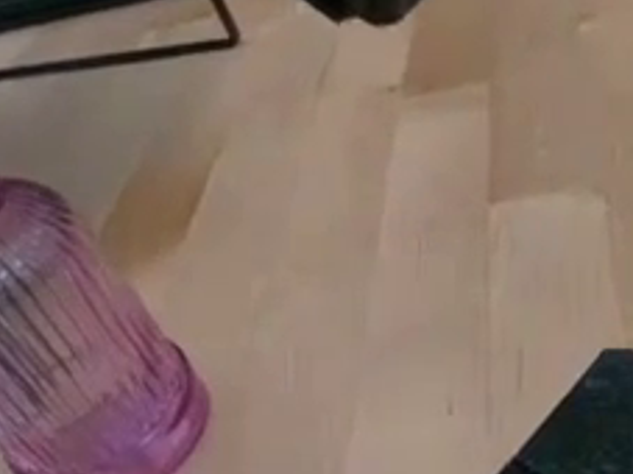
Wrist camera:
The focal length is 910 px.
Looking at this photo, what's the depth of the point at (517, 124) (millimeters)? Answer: Approx. 411 mm
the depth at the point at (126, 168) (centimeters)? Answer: Approx. 49.9 cm
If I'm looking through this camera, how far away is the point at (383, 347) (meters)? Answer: Approx. 0.331 m
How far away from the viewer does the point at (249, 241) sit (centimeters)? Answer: Approx. 41.2 cm
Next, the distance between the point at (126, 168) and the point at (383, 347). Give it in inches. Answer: Approx. 8.6 in
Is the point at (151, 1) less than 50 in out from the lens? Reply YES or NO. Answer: YES
